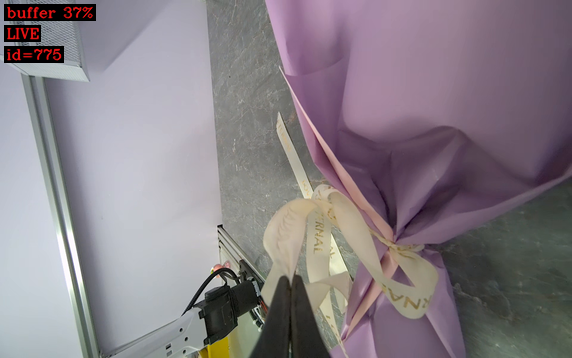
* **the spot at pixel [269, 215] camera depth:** 428 mm.
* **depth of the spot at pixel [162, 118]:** 603 mm.
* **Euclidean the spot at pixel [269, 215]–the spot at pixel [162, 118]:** 450 mm.
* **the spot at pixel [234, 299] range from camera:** 438 mm.
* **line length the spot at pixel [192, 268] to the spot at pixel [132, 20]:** 727 mm.
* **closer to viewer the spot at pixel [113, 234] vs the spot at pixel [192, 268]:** The spot at pixel [113, 234].
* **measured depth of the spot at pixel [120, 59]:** 536 mm.
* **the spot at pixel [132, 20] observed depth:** 539 mm.
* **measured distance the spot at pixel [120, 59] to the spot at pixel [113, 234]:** 456 mm.
